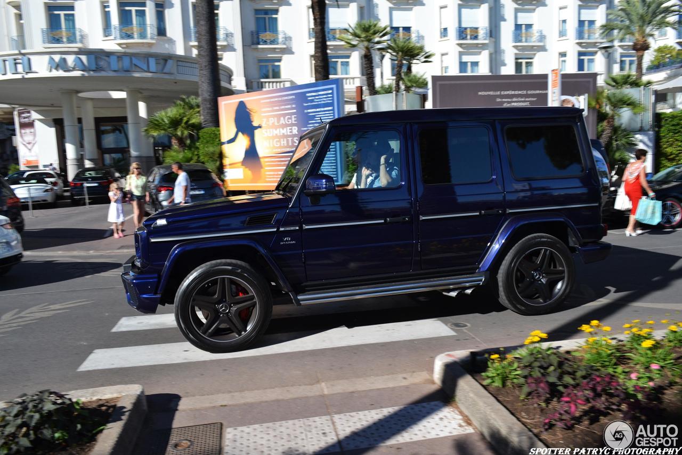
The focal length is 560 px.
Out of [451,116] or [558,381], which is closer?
[558,381]

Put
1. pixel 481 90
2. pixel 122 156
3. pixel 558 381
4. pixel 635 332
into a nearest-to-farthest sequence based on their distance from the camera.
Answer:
pixel 558 381 → pixel 635 332 → pixel 481 90 → pixel 122 156

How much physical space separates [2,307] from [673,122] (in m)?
20.7

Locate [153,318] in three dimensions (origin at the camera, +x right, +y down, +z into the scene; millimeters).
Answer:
(-2199, 1067, 6539)

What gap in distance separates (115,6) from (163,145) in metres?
9.05

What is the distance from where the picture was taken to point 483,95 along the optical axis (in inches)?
830

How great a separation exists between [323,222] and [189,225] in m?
1.24

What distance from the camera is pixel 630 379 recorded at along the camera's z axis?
366cm

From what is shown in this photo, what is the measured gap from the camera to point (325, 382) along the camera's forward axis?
453 cm

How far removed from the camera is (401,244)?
5.53 metres

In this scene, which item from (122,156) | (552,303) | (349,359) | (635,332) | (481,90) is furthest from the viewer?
(122,156)

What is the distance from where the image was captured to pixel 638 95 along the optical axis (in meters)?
19.1

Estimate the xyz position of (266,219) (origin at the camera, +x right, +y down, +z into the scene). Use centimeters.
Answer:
(-70, -7, 523)

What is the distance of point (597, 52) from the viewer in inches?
1729

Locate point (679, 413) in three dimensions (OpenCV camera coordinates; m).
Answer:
(2.03, 1.11, 3.35)

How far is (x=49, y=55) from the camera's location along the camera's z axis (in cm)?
2386

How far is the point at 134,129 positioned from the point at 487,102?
17966 millimetres

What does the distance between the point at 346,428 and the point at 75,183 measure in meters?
23.1

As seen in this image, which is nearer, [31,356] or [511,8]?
[31,356]

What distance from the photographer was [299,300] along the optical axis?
17.5 feet

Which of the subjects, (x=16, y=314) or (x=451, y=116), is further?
(x=16, y=314)

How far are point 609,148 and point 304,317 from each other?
15961 millimetres

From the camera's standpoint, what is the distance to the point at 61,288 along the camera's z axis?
8.35 metres
